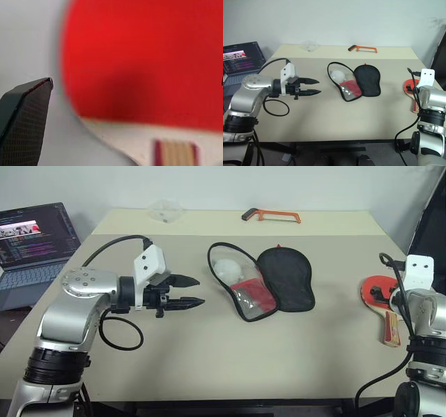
1. Work out which of pixel (13, 97) and pixel (125, 134) is closer to the camera.
pixel (13, 97)
2. depth from camera for pixel (57, 28)
19.7cm
3. From the camera's viewpoint, is pixel (24, 158) closer in than pixel (46, 61)? (yes/no)
yes
4. how far away is pixel (104, 137) from the camera in this shot
17.5cm
